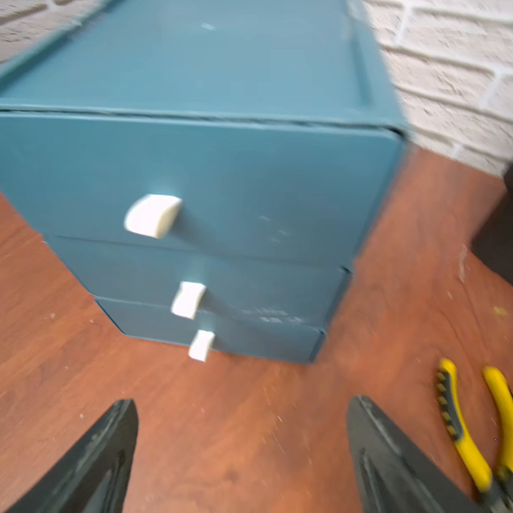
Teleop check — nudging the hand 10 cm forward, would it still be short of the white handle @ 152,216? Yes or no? no
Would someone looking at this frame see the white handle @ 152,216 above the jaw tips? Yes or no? yes
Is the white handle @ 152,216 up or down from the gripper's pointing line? up
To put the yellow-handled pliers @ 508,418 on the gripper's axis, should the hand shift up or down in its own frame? down
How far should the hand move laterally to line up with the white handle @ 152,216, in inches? 1.6 in to the left
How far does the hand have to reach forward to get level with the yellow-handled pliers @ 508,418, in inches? 3.5 in
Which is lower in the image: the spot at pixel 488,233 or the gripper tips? the gripper tips
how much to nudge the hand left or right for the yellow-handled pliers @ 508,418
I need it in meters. 0.208 m to the right
